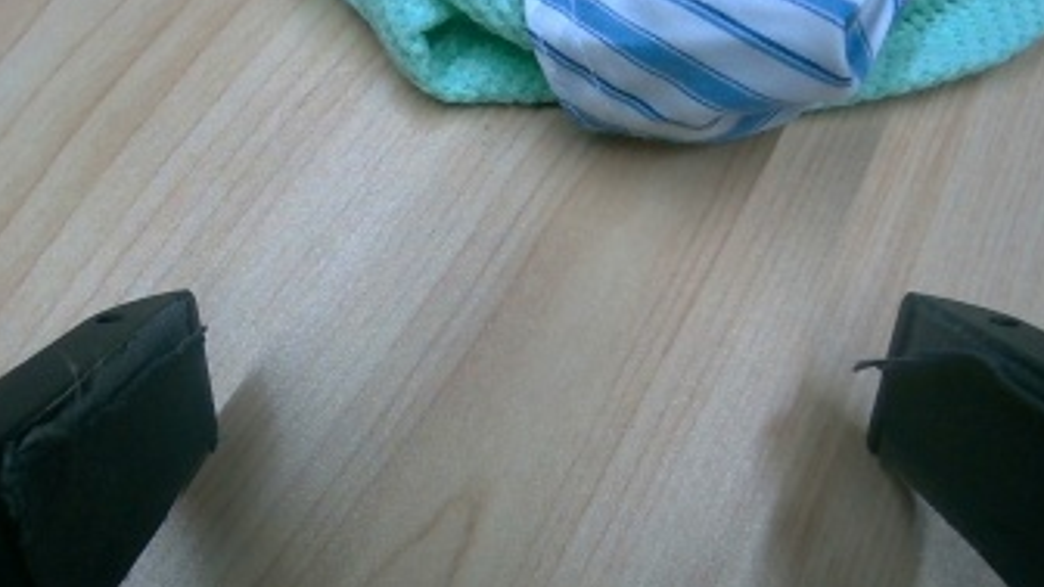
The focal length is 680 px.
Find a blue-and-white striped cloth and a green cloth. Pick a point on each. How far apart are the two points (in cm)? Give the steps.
Blue-and-white striped cloth: pixel (694, 45), depth ≈ 9.3 cm
Green cloth: pixel (439, 4), depth ≈ 11.0 cm
Difference in the image plane ≈ 3.9 cm
Depth difference = 11.0 − 9.3 = 1.7 cm
Straight-line distance = √(difference in the image plane² + depth difference²) = √(3.9² + 1.7²) = 4.3 cm
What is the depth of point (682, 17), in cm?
9.3
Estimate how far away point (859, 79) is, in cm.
9.3
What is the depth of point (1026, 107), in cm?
12.0
